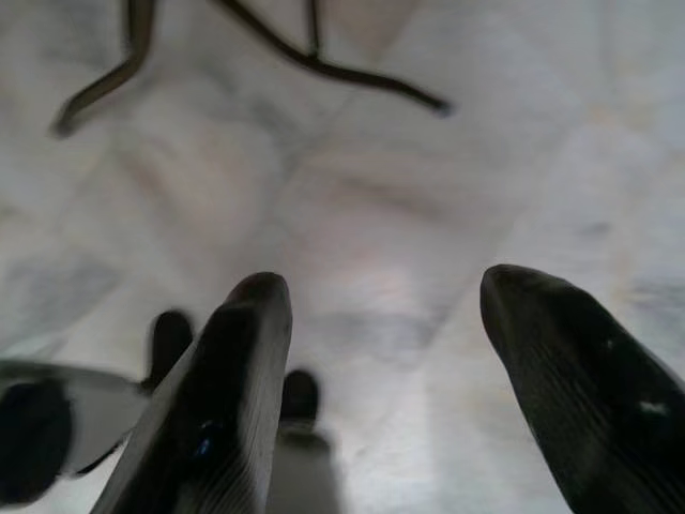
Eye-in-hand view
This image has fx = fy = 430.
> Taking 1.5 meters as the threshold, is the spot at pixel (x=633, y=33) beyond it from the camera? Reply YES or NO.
NO
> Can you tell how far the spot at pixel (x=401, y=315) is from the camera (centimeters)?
66.0 centimeters
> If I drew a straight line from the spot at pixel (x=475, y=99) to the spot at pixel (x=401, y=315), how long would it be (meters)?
0.431 meters
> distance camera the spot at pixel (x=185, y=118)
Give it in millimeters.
759 millimeters
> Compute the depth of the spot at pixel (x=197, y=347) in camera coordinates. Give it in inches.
2.7 inches
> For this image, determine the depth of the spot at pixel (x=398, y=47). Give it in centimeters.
79.9 centimeters
